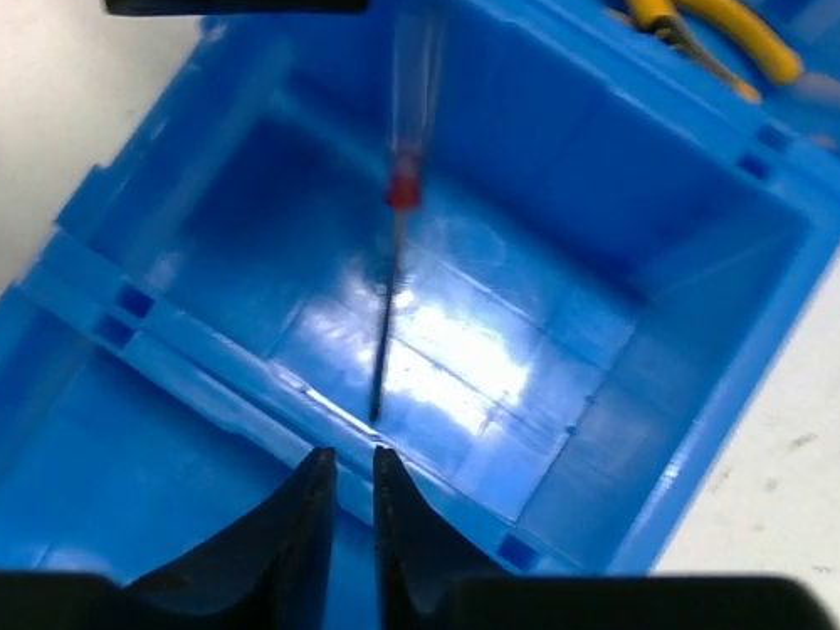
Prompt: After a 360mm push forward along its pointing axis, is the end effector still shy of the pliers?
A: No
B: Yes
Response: A

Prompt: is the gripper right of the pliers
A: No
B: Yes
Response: A

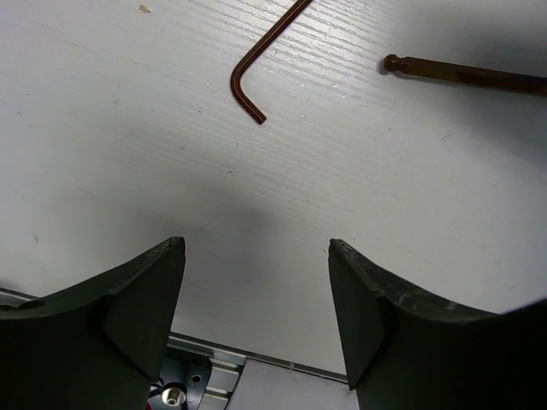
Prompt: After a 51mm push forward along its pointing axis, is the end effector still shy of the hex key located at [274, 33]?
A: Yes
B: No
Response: A

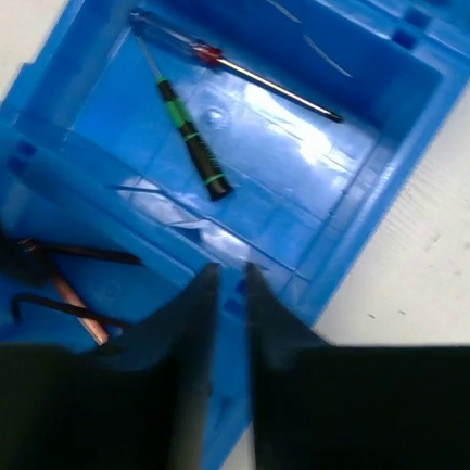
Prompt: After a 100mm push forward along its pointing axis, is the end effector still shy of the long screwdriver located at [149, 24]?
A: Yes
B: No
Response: A

